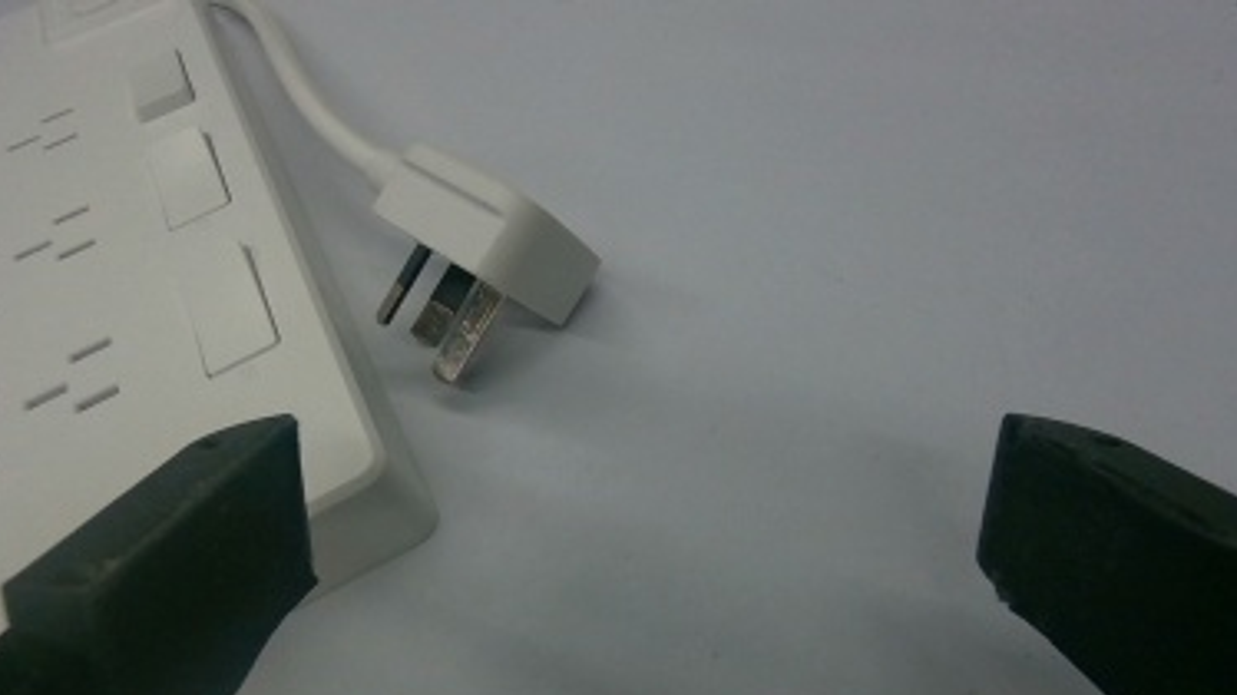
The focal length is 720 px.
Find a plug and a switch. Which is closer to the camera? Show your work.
Plug: at (520, 256), depth ≈ 12.7 cm
Switch: at (193, 193), depth ≈ 15.6 cm
Depths: 12.7 < 15.6
Closer: plug
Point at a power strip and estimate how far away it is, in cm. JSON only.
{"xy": [104, 316], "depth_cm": 14.0}
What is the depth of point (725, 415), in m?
0.135
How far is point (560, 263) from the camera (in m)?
0.136
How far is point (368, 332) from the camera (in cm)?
16.0
